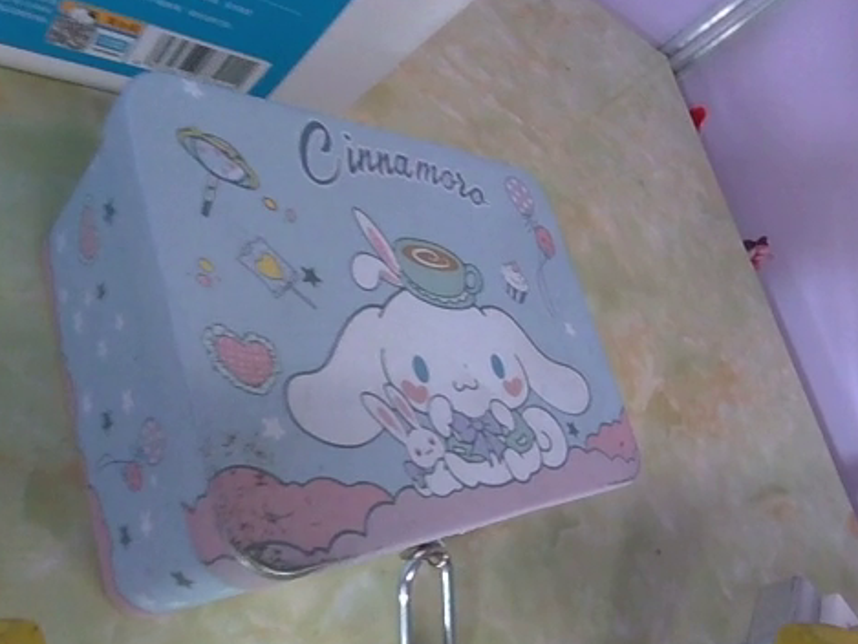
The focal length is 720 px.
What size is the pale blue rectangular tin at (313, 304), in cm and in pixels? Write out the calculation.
Actual size ≈ 18.4 cm
Edges: (64, 366), (563, 242)
Apparent size = √((563 − 64)² + (366 − 242)²) = 514 px
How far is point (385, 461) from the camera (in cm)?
18.0
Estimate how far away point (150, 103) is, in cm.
17.3
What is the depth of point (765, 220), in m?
0.750
